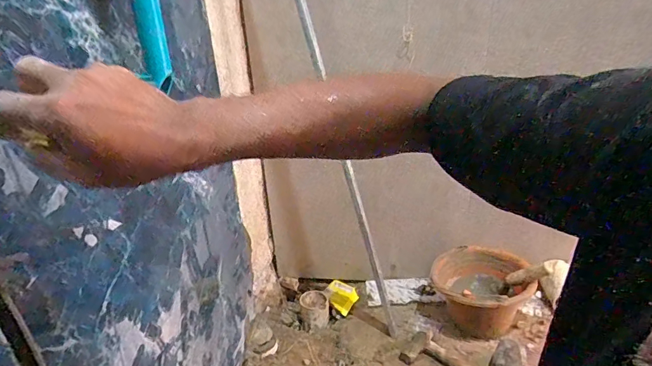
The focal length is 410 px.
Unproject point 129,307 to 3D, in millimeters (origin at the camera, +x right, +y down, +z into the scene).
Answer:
(-279, 176, 577)

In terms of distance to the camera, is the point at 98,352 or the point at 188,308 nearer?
the point at 98,352

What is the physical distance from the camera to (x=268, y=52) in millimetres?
1071

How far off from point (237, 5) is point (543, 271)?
1.01 metres

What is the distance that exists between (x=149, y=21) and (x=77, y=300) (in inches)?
13.74

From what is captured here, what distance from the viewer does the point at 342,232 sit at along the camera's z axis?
127.7 cm

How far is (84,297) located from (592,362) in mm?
523

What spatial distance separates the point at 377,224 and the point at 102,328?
821 mm

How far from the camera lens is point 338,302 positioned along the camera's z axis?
1279 millimetres

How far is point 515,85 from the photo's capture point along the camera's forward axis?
0.31 m

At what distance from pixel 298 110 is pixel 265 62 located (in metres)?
0.15

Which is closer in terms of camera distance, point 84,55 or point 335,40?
point 84,55

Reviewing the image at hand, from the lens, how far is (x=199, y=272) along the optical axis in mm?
786

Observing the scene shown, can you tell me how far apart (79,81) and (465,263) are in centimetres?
110.0

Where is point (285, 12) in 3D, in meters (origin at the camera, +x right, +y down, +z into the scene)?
(-0.102, -0.427, 1.019)

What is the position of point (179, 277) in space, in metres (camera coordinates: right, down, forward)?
(-0.258, 0.167, 0.720)

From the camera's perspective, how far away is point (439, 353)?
3.394 feet

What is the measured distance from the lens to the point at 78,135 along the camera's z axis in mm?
267

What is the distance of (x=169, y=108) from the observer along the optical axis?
11.79 inches

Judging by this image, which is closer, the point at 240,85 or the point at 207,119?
the point at 207,119

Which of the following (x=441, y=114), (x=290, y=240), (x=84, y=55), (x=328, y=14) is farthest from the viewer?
(x=290, y=240)

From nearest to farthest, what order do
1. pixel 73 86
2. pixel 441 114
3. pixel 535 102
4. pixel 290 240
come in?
pixel 73 86 < pixel 535 102 < pixel 441 114 < pixel 290 240

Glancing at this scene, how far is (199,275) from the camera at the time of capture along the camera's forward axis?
787mm
